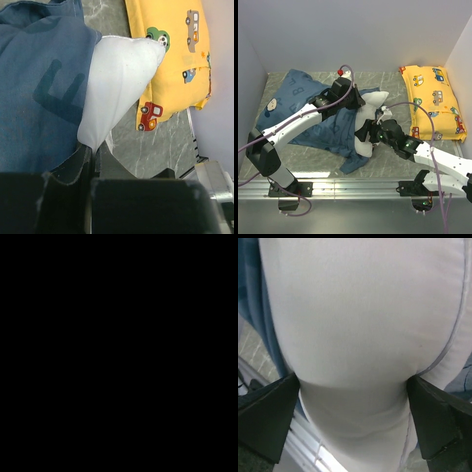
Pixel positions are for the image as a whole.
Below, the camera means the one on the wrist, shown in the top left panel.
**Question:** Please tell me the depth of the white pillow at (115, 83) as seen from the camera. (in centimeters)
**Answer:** 15.6 cm

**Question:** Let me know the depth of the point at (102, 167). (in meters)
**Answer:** 0.087 m

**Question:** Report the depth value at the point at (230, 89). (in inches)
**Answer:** 23.1 in

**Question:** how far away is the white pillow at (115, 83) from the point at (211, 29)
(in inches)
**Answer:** 22.1 in

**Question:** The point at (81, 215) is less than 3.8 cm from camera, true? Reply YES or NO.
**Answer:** NO

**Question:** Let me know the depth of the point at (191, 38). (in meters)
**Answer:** 0.489 m

